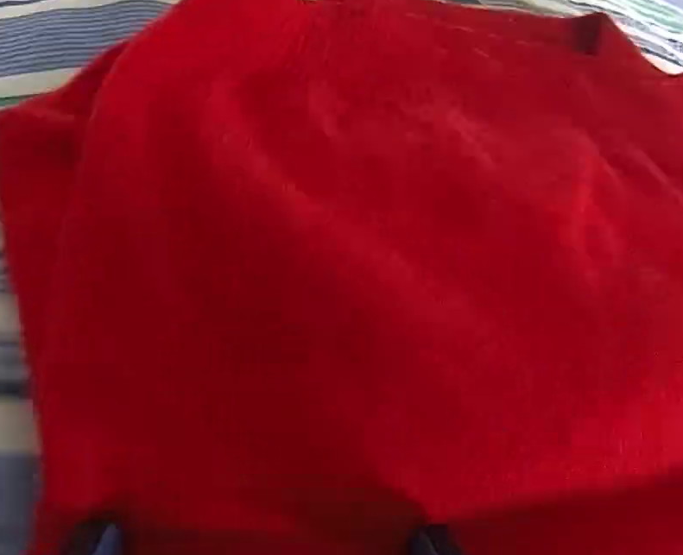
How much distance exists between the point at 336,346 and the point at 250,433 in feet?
0.079

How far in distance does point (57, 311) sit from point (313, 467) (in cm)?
6.4

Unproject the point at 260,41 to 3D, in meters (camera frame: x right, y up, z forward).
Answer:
(-0.023, 0.079, 0.161)

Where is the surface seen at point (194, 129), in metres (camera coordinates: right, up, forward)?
(-0.036, 0.039, 0.130)

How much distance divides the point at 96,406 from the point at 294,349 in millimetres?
41

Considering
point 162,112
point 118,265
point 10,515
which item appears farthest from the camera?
point 162,112

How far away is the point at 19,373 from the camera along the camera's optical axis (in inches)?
3.85

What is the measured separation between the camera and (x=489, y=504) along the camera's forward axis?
9.8 centimetres

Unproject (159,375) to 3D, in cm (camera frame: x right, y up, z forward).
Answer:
(-3.6, -1.9, 9.9)

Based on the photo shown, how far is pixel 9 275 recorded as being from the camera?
0.109 metres

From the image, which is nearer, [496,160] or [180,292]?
[180,292]

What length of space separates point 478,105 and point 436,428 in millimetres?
111

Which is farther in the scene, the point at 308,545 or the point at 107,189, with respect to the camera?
the point at 107,189

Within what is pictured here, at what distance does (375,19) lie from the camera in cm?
18.5

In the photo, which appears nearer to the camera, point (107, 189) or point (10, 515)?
point (10, 515)

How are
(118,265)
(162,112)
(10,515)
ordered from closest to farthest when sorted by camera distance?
(10,515) < (118,265) < (162,112)

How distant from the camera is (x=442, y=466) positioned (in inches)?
3.89

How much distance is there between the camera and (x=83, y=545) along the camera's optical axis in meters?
0.075

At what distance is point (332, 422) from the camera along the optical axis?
0.321 feet

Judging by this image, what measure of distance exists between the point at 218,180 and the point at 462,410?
7.4cm

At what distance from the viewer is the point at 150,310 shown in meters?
0.105

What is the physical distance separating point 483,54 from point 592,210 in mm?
77

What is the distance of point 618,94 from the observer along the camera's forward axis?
0.645 feet
